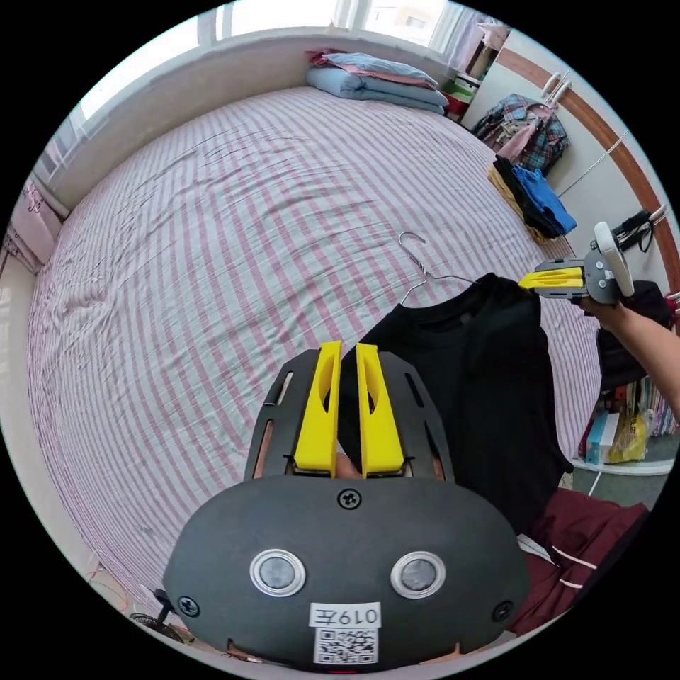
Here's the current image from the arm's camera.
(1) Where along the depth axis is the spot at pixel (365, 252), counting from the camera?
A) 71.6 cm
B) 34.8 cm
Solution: B)
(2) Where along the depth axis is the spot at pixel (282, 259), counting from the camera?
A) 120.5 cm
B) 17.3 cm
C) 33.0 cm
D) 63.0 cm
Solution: C)
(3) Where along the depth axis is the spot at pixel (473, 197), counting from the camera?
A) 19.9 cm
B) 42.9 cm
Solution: B)
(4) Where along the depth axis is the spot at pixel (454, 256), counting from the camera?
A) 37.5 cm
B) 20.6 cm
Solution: A)
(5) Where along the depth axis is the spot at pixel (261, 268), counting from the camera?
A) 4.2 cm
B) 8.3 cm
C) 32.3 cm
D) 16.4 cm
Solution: C)
